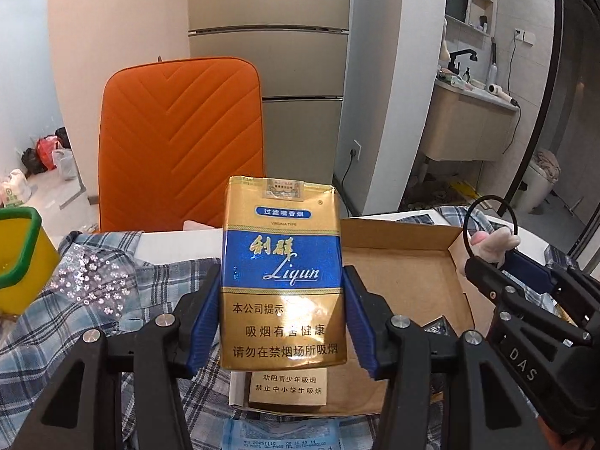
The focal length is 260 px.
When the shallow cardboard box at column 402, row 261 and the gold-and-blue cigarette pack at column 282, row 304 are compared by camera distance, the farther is the shallow cardboard box.
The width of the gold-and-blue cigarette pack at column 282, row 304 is 51 millimetres.
